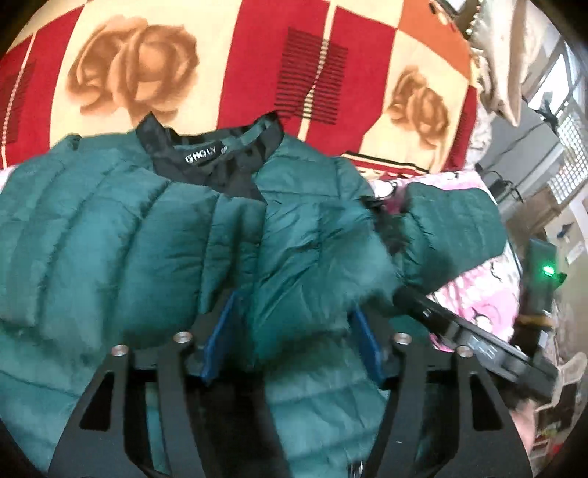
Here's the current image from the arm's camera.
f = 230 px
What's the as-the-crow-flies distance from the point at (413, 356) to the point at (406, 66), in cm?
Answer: 46.0 cm
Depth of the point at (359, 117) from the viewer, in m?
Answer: 0.315 m
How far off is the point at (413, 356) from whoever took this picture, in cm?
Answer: 6.4 cm
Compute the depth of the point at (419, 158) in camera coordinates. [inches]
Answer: 15.4 in
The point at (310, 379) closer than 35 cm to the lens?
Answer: yes
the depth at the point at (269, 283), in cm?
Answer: 17.9 cm
